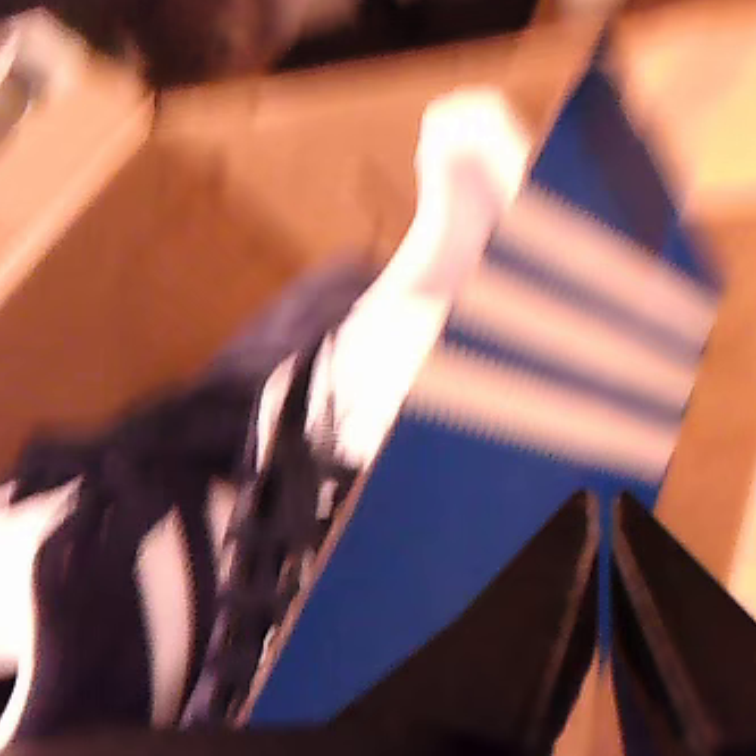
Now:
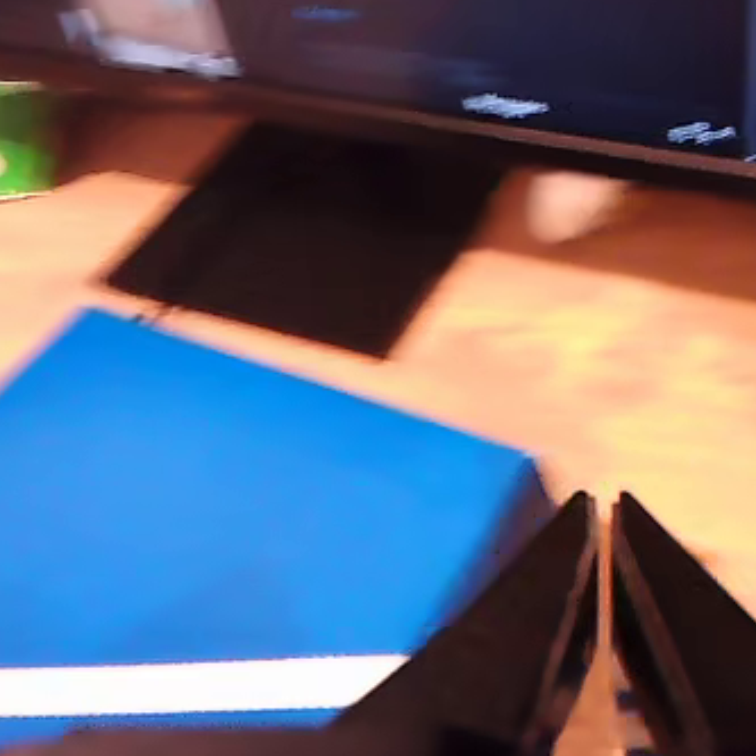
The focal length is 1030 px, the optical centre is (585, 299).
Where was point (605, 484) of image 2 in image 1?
[708, 163]
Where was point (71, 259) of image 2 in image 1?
hidden
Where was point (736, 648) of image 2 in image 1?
on the gripper
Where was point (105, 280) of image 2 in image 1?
hidden
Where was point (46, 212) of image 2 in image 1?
hidden
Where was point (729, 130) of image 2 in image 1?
out of view
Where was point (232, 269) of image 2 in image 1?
hidden
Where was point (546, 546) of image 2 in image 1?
on the gripper
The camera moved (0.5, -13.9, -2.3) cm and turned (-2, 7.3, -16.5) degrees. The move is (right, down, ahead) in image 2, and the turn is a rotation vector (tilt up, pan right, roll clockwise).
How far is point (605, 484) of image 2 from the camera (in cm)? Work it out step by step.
Match in image 1: (708, 163)
Lens distortion: small
With the camera's turn undone = (708, 163) rotated by (2, -7.3, 16.5) degrees = (617, 150)
Shift in y = 150 − 484 = -334 px
Pixels from centre = 150 − 299 = -149 px
Depth = (focal length × move down − pixels from centre × move ahead) / shift = (1030 × (-13.9) − (-149) × (-2.3)) / (-334) = (-14317 − 342.7) / (-334) = -14659.7 / (-334) = 43.9 cm
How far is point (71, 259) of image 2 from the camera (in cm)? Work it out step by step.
Match in image 1: hidden, so can't triangulate
Depth by eye ≈ 58.4 cm
